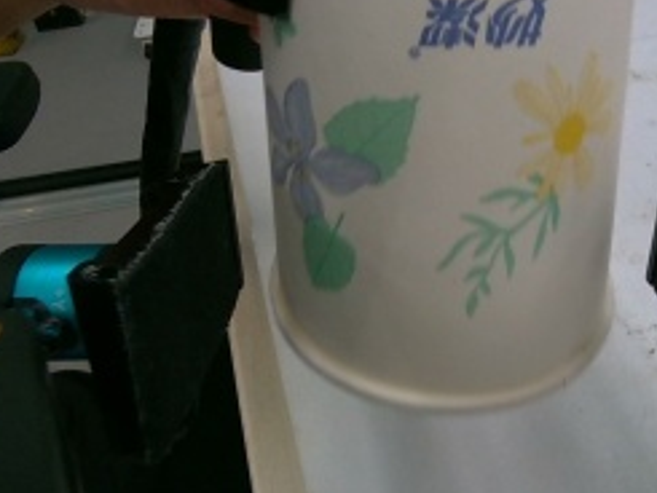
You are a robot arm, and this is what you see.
sensor-to-spot at 545,427 distance - 20.4 cm
which farther the spot at 6,207 or the spot at 406,293 - The spot at 6,207
estimated depth of the spot at 63,73 - 198.0 cm
Distance (the spot at 406,293, the spot at 6,207) - 152.7 cm
lens-to-spot at 559,84 distance - 8.2 cm
